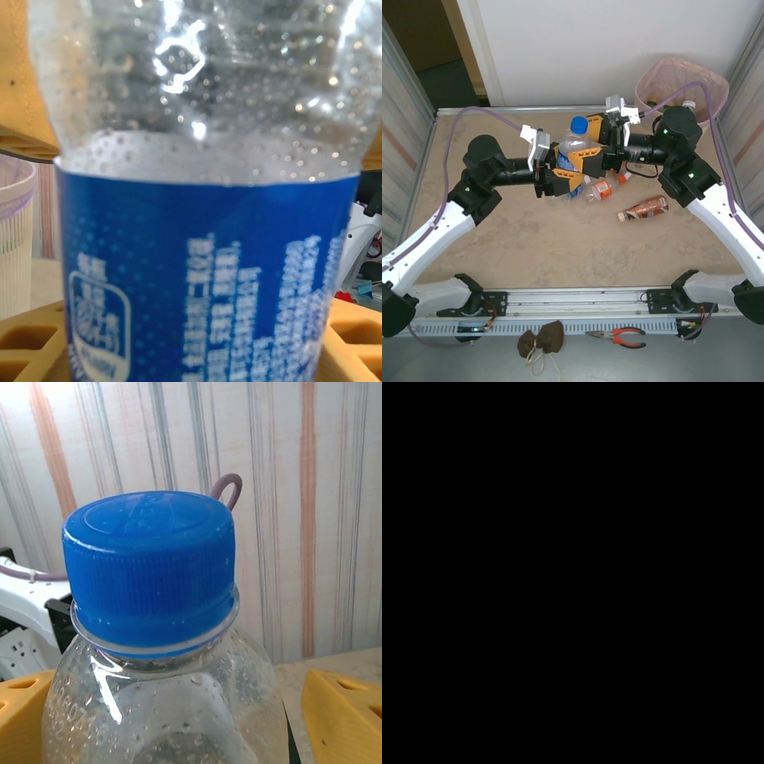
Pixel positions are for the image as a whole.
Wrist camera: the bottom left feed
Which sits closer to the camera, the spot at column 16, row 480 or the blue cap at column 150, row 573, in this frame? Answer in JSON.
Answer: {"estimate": "blue cap at column 150, row 573"}
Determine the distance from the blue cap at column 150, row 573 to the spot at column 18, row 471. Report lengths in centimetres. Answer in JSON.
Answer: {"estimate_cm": 69.4}
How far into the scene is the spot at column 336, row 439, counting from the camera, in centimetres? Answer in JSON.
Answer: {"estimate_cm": 66.0}
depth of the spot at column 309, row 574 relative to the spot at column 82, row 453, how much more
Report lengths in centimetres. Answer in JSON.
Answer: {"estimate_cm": 14.6}
